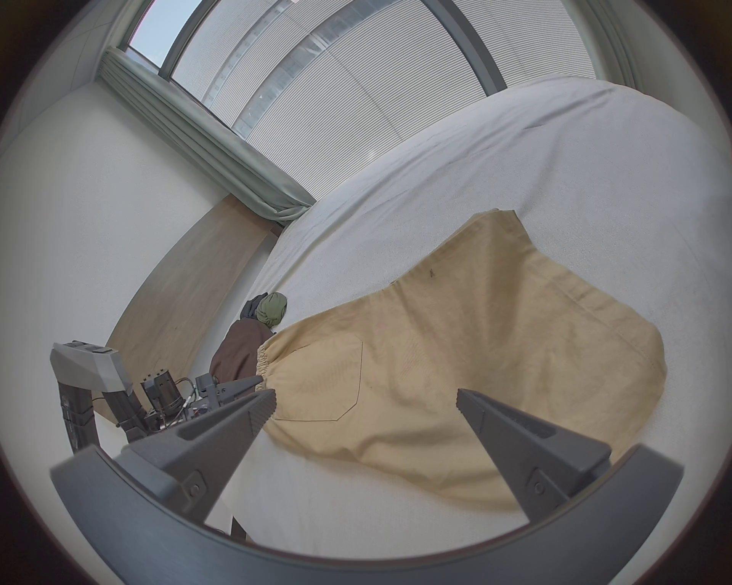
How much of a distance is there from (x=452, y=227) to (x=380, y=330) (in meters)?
0.193

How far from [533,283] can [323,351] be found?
282mm

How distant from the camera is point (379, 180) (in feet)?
2.090

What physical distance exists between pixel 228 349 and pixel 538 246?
71.1cm

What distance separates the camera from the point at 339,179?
47.22 inches

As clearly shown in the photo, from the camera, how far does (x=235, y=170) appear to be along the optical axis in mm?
977

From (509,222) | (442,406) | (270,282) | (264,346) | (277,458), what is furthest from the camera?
(270,282)

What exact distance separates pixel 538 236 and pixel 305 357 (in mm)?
353

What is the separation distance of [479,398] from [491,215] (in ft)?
0.638

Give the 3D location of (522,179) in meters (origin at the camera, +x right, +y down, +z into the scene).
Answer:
(0.249, -0.179, 0.233)

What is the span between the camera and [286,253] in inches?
34.58

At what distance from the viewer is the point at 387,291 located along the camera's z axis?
11.24 inches

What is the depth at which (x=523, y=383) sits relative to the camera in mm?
128

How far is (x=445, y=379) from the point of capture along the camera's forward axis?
17.6 cm

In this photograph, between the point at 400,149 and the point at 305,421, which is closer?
the point at 305,421

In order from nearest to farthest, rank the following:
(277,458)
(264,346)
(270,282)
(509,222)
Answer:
(509,222), (277,458), (264,346), (270,282)

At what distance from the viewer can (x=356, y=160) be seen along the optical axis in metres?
1.099

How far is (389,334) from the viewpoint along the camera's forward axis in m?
0.253

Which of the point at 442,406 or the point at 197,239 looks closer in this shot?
the point at 442,406

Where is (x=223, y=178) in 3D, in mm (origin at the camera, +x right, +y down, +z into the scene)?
(-925, -746, 1004)

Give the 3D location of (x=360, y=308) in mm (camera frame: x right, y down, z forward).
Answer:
(-7, 23, 297)

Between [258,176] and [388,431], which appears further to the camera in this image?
[258,176]

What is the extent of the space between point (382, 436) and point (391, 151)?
1.138 metres
